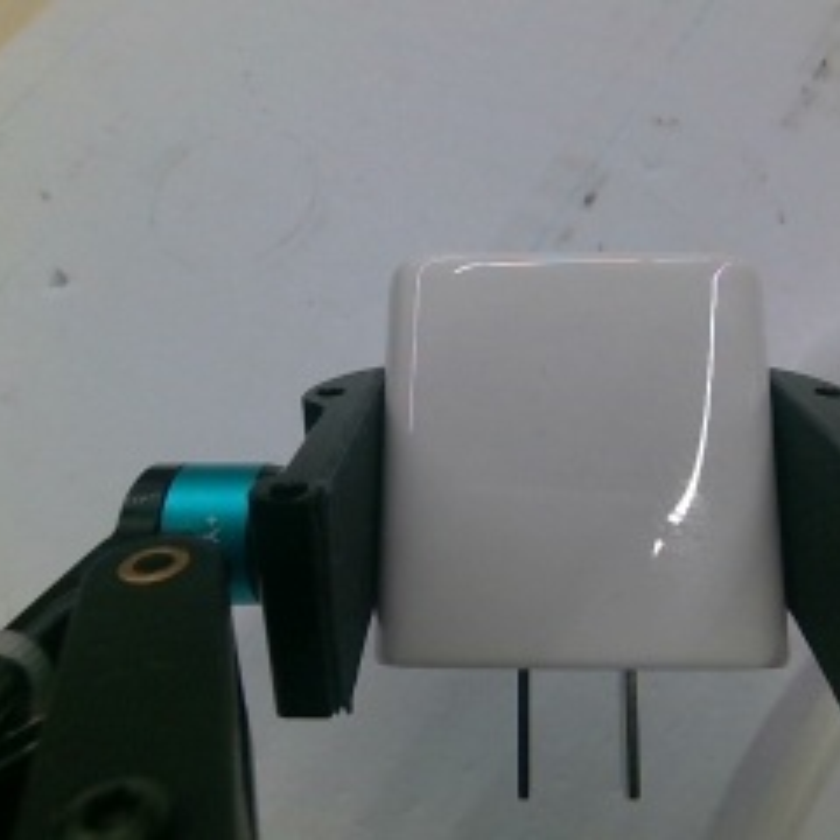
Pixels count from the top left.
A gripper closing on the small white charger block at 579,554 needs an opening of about 41 mm.
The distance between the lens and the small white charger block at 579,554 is 77 mm.
